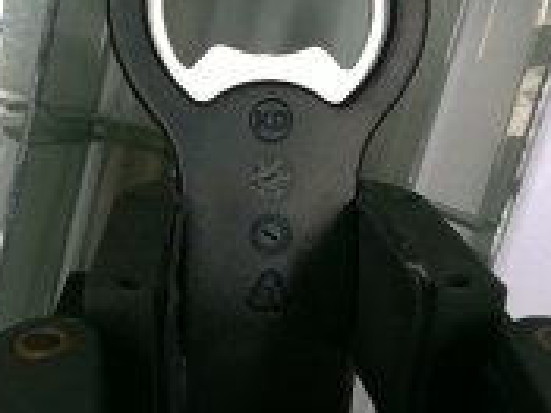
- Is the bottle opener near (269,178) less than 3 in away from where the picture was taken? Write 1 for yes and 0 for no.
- 0
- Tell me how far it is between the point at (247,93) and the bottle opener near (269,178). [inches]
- 0.5 in
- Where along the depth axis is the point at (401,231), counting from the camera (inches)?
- 3.4 in
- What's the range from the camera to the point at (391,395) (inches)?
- 3.2 in
